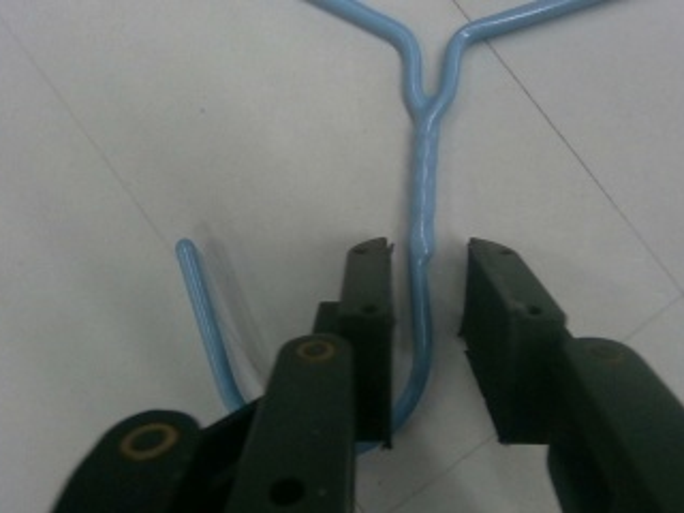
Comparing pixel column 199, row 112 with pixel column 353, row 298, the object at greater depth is pixel column 199, row 112.
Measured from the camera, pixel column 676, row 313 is 103 mm away.
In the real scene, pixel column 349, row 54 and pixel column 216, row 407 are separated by 92 mm, point to point.
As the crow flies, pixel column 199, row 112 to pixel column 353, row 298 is 70 mm.
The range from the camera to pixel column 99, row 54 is 121 mm.
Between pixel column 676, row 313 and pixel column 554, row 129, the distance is 53 mm.
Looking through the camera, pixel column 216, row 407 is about 117 mm away.
